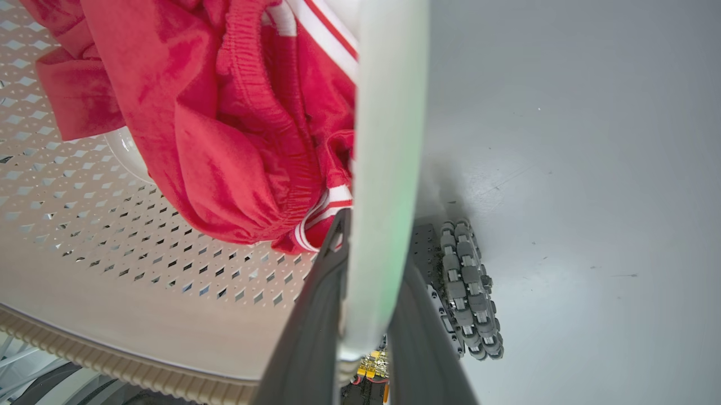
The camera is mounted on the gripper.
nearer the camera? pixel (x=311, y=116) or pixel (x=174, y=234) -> pixel (x=311, y=116)
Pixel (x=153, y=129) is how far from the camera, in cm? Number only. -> 18.1
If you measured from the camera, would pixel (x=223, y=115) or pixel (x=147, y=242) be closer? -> pixel (x=223, y=115)
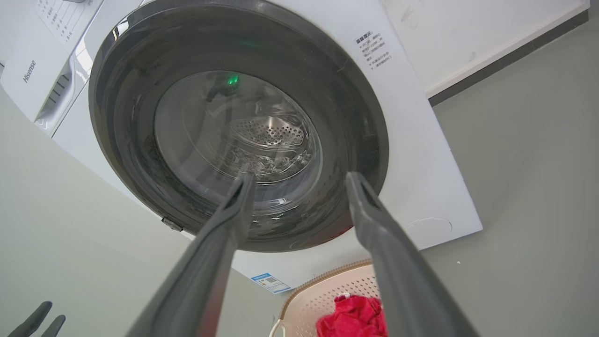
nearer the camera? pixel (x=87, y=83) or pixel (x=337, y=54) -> pixel (x=337, y=54)
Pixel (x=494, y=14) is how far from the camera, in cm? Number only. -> 72.9
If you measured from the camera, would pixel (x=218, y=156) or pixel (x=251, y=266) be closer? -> pixel (x=218, y=156)
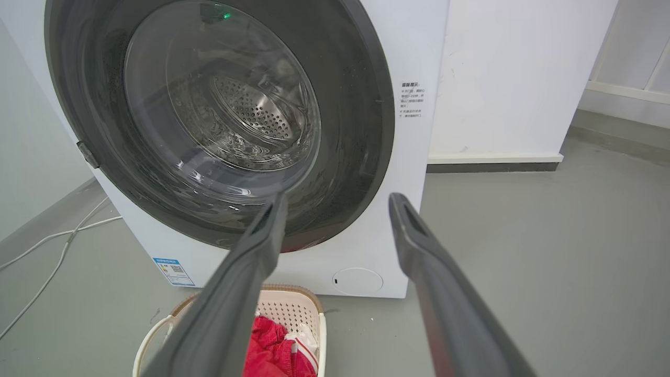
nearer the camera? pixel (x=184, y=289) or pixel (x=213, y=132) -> pixel (x=213, y=132)
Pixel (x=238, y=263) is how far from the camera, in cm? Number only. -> 7.9
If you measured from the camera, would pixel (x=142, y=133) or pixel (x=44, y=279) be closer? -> pixel (x=142, y=133)
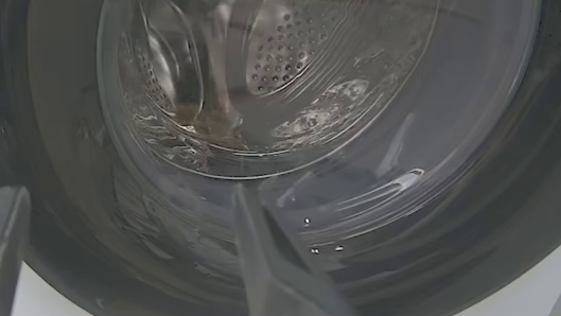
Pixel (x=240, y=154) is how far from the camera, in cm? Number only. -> 44.9
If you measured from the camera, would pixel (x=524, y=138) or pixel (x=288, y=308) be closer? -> pixel (x=288, y=308)
